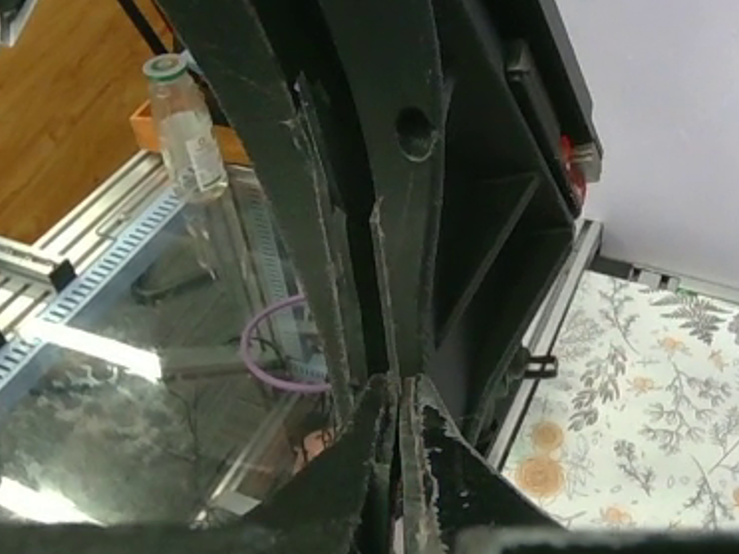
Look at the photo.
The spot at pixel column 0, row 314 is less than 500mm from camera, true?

nope

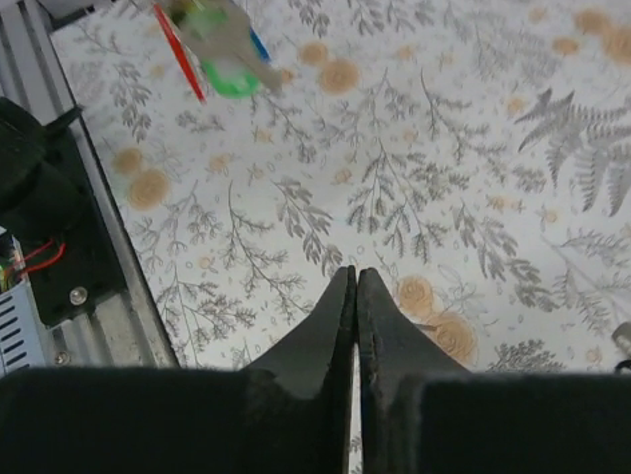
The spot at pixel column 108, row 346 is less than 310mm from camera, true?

nope

